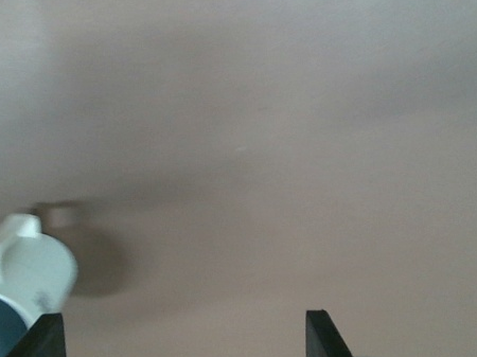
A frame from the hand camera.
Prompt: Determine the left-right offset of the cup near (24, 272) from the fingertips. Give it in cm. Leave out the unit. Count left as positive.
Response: 14.3

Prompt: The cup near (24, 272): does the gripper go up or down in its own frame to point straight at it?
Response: down

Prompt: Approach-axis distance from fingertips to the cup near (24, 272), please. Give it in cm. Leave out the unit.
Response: 16.8

